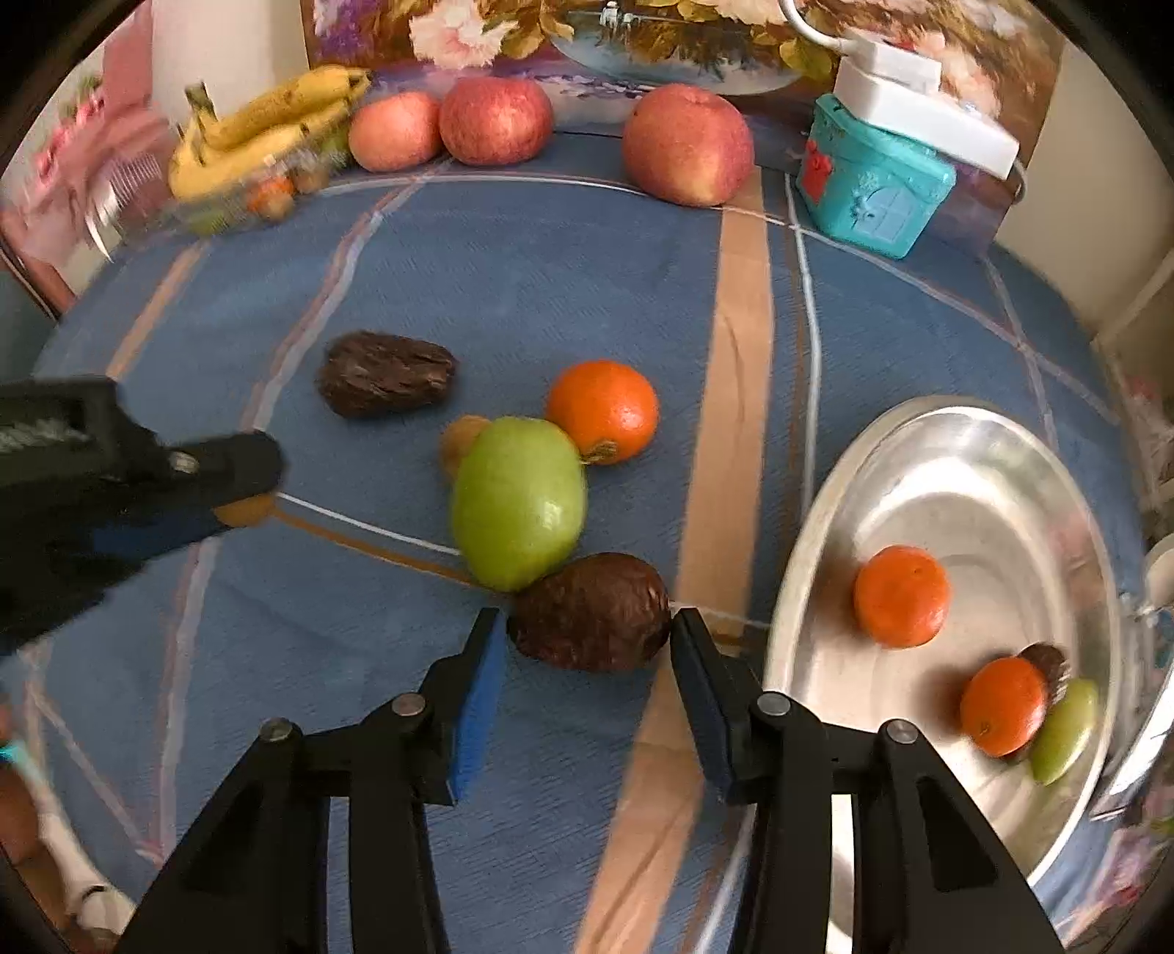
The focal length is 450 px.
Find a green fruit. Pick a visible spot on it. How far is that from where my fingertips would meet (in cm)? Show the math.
Where the fingertips would meet: pixel (588, 628), depth ≈ 12.9 cm
Green fruit: pixel (519, 494), depth ≈ 11.7 cm
Forward = object depth - fingertip depth = 11.7 - 12.9 = -1.2 cm
Right of the fingertips ≈ -1.8 cm
Down from the fingertips ≈ -3.9 cm
Distance = √(forward² + right² + down²) = √((-1.2)² + (-1.8)² + (-3.9)²) = 4.5 cm
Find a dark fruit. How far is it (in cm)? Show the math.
Location: (601, 614)
Opposite edges: (513, 612), (670, 612)
Apparent span = 670 - 513 = 157 px
Real span ≈ 4.3 cm
Distance = focal length × real span / apparent span = 450 × 4.3 / 157 = 12.3 cm
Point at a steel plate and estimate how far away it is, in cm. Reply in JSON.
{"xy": [943, 475], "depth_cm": 14.7}
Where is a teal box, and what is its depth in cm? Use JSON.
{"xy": [870, 187], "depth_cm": 16.3}
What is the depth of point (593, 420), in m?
0.134
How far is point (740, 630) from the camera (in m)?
0.138
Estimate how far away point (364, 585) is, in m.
0.144
